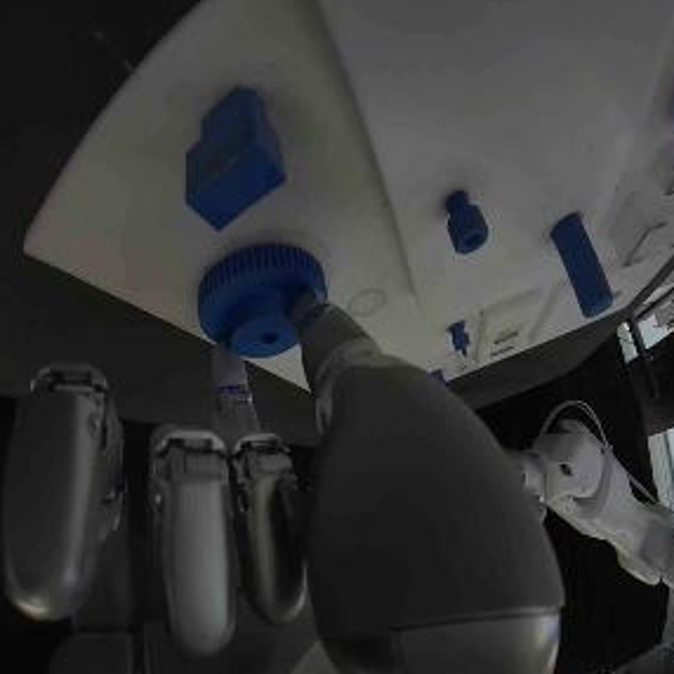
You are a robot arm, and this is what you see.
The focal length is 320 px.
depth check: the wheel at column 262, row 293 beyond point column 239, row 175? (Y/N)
Y.
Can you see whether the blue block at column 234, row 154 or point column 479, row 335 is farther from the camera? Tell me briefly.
Point column 479, row 335, I'd say.
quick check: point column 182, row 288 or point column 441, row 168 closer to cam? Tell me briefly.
Closer: point column 441, row 168
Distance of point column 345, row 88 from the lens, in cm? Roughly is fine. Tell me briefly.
Close to 8 cm.
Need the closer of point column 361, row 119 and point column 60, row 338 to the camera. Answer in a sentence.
Point column 361, row 119 is the nearer one.
